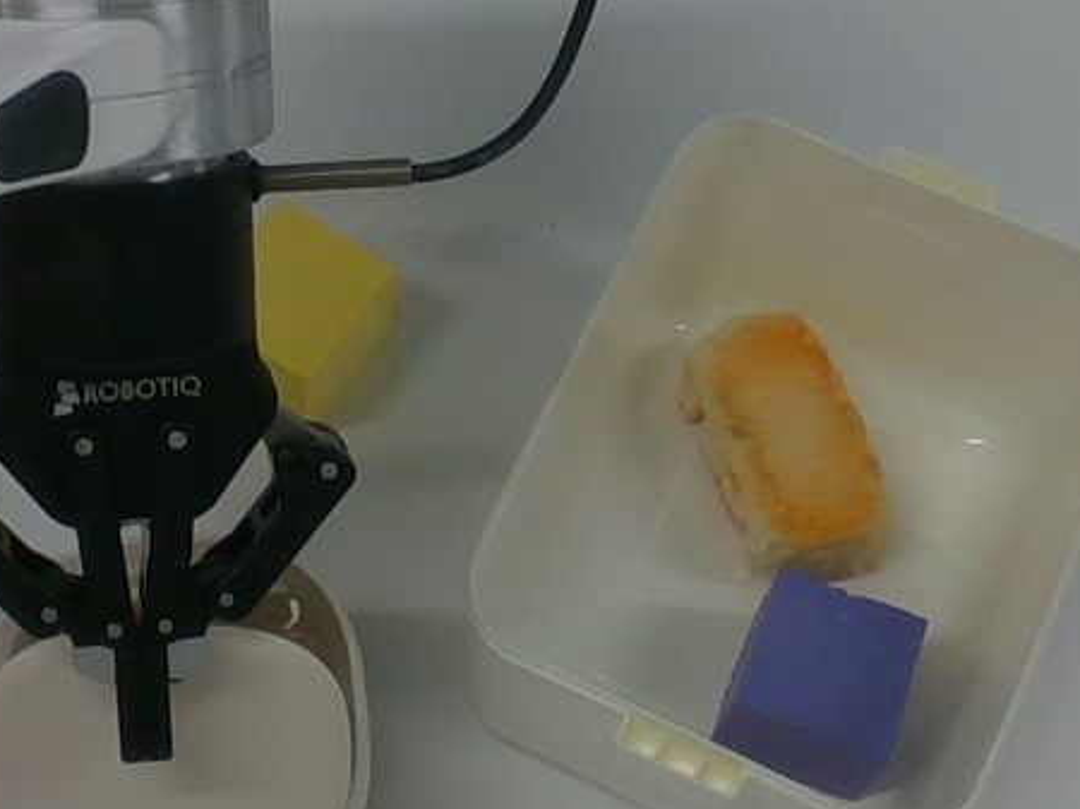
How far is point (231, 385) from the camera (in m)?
0.588
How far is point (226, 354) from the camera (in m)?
0.588
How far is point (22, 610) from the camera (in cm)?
59.6
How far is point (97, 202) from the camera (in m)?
0.542
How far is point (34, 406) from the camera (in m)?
0.581
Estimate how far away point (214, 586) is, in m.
0.607
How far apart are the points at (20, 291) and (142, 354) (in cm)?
3.6
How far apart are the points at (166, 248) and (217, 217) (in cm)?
1.7
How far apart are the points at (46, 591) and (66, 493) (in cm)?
2.9
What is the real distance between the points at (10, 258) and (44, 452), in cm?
5.9
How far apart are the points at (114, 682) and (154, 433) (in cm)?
7.7
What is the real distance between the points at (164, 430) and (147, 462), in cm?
1.5
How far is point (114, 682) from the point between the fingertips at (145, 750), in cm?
2.8
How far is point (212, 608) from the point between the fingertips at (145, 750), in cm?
5.4
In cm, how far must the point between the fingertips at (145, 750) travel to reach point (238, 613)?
5.5
